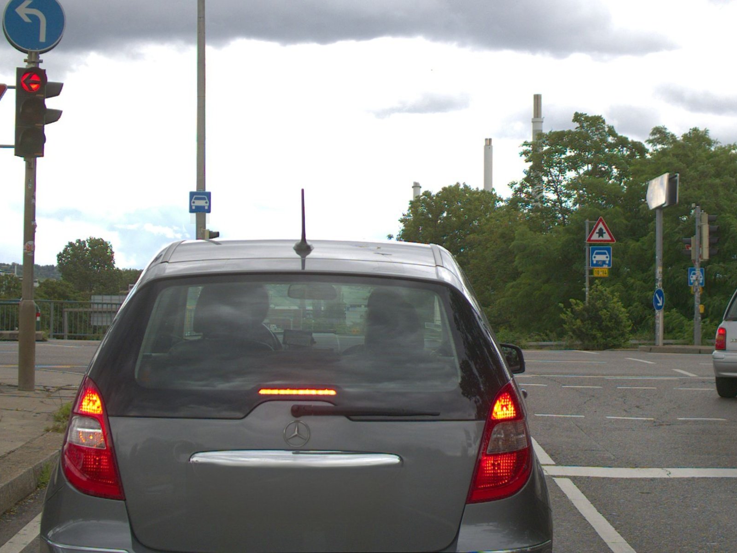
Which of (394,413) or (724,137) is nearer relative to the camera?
(394,413)

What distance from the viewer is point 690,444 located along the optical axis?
13.4 meters

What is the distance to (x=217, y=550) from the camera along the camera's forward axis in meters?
5.07

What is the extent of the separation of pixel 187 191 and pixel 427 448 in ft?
128

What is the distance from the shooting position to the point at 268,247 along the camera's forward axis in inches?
245

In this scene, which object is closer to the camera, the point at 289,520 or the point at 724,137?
the point at 289,520

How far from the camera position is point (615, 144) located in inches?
2885

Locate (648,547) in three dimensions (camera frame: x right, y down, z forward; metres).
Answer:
(1.48, 1.43, 8.35)

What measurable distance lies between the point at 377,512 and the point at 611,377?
54.1 feet

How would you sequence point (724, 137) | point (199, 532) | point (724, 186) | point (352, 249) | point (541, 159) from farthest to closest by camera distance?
point (541, 159) → point (724, 137) → point (724, 186) → point (352, 249) → point (199, 532)

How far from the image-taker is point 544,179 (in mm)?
75339

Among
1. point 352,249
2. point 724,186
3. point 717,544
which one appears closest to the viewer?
point 352,249

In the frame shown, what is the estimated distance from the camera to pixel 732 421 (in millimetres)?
15661

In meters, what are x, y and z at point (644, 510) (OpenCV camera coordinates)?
(1.69, 1.43, 9.67)

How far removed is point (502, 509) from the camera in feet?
16.8

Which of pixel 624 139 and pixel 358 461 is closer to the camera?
pixel 358 461

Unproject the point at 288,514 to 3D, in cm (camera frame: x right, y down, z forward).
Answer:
(-26, 76, 505)

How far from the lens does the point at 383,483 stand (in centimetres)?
510

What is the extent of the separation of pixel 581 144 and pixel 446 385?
226ft

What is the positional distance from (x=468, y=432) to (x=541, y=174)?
2735 inches

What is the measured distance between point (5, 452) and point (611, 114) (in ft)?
219

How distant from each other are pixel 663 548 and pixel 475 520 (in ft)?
11.9

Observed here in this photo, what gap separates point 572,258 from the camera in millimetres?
60815
